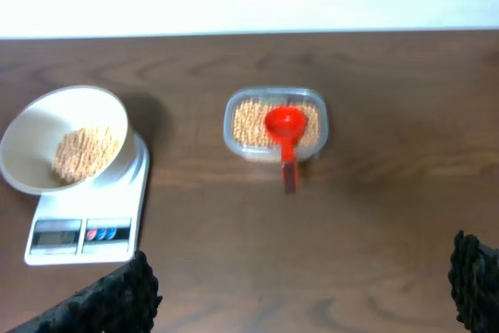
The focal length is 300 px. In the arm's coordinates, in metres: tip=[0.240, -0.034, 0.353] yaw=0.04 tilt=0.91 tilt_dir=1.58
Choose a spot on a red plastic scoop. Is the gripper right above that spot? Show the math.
Red plastic scoop: pixel (286, 118)
Where the gripper would land: (284, 309)
Offset right in the picture ≈ -0.001 m
Offset up in the picture ≈ 0.274 m
Picture right, in the arm's axes = (cos(yaw), sin(yaw)) = (cos(0.04), sin(0.04)) = (0.999, 0.040)
Picture up, in the arm's axes = (-sin(yaw), cos(yaw)) = (-0.040, 0.999)
Move = offset right × picture right + offset up × picture up = -0.001 × (0.999, 0.040) + 0.274 × (-0.040, 0.999) = (-0.012, 0.274) m
Target = tip + move = (0.240, -0.034) + (-0.012, 0.274) = (0.228, 0.240) m
Distance to move = √((-0.012)² + 0.274²) = 0.274 m
Lined up (within 0.02 m)? 0.274 ≥ 0.02, so no
